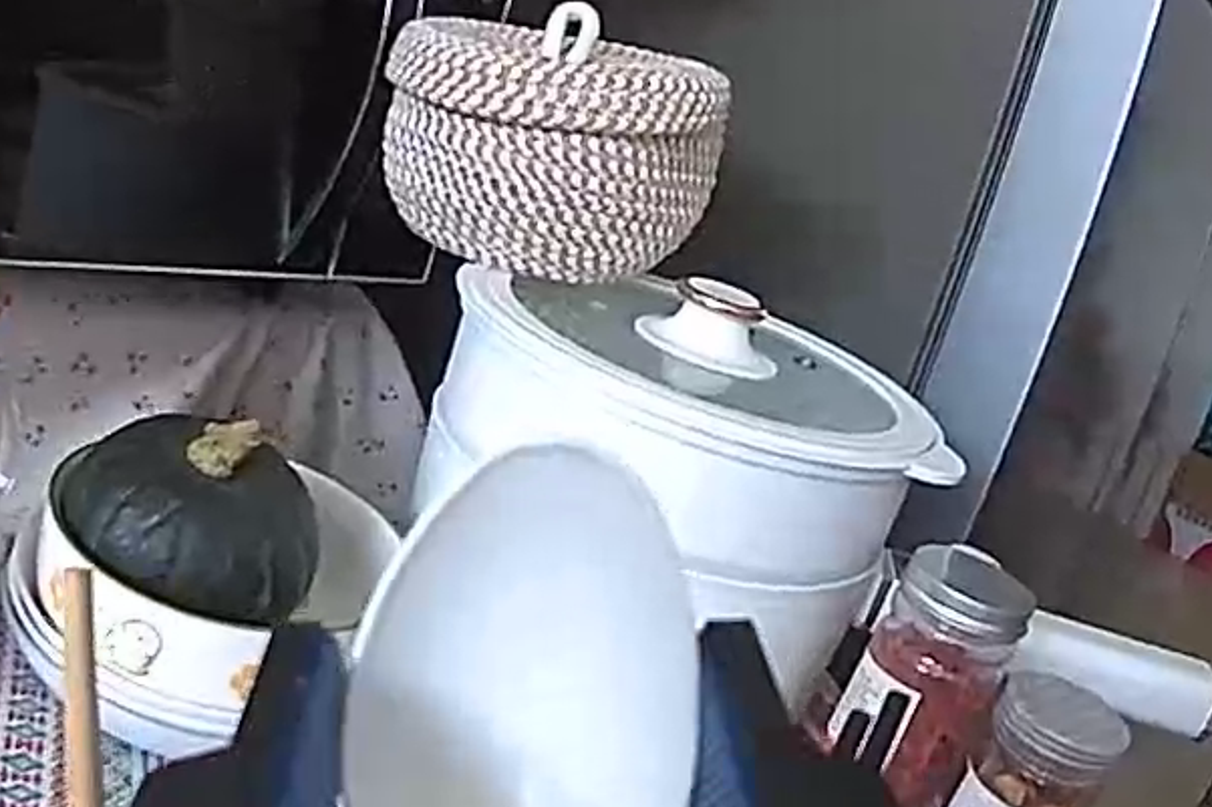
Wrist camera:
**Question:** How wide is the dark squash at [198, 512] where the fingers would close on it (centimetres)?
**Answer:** 10.3 centimetres.

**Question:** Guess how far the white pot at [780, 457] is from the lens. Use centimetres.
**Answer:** 46.9 centimetres.

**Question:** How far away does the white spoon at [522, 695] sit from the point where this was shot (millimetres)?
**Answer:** 117 millimetres.

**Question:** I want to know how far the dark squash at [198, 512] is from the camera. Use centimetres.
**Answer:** 44.1 centimetres.

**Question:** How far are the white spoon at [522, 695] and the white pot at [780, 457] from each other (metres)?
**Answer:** 0.367 metres.

